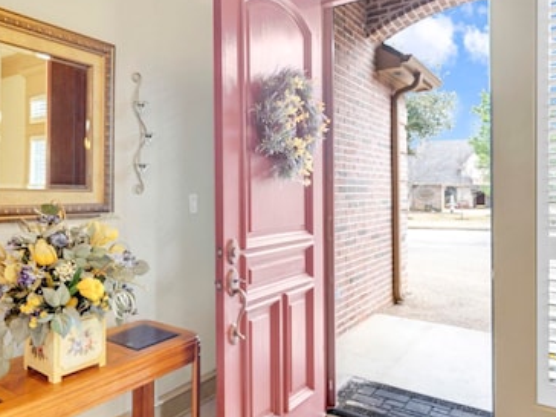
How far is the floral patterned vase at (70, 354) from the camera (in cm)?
153.9
